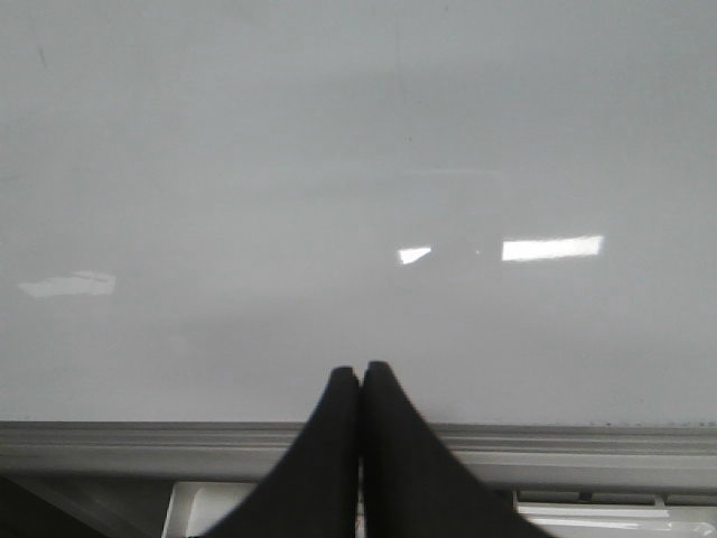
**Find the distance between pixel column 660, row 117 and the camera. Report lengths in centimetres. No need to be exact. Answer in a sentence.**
Along the camera's viewing axis, pixel column 660, row 117 is 17 centimetres out.

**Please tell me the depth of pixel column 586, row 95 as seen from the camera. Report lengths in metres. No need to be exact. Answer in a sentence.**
The range from the camera to pixel column 586, row 95 is 0.17 metres.

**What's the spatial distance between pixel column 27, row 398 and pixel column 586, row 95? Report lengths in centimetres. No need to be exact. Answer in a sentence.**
The real-world distance between pixel column 27, row 398 and pixel column 586, row 95 is approximately 23 centimetres.

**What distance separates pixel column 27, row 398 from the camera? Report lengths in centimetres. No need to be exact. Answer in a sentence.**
The distance from the camera to pixel column 27, row 398 is 21 centimetres.

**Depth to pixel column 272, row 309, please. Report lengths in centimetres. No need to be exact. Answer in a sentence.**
Pixel column 272, row 309 has a depth from the camera of 20 centimetres.

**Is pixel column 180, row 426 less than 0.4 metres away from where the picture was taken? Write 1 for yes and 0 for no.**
1

